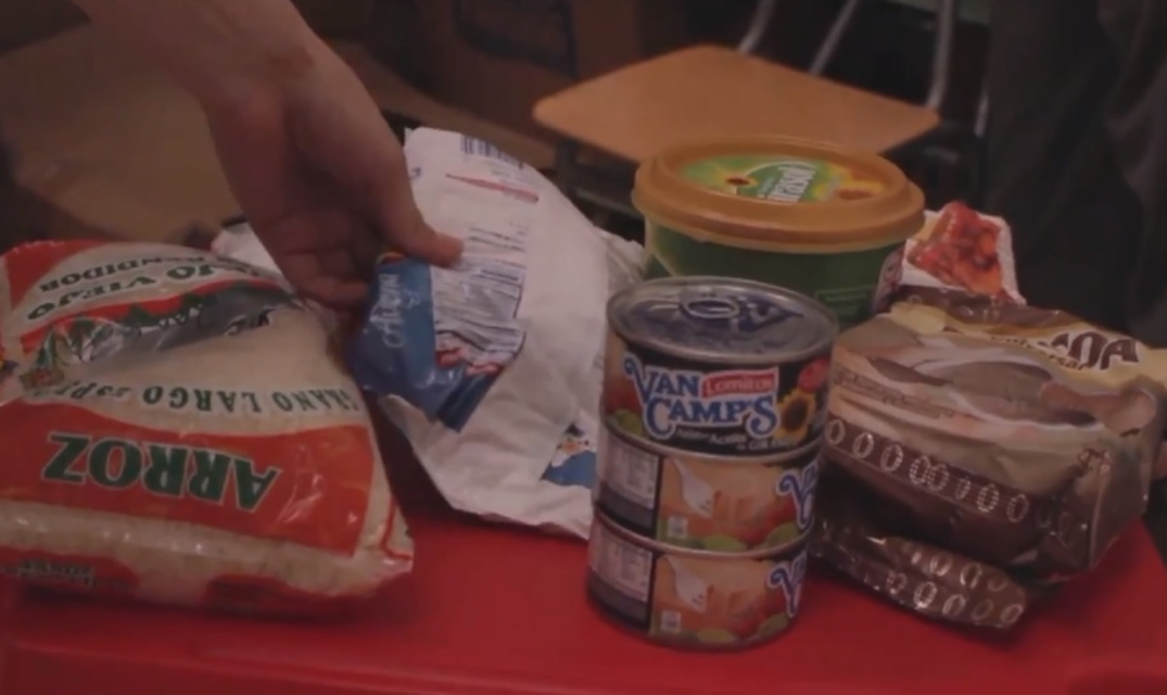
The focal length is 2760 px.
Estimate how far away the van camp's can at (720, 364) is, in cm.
101.1
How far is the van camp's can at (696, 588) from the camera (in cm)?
103.8
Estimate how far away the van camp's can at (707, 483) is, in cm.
102.0
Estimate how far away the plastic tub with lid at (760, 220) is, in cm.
111.8
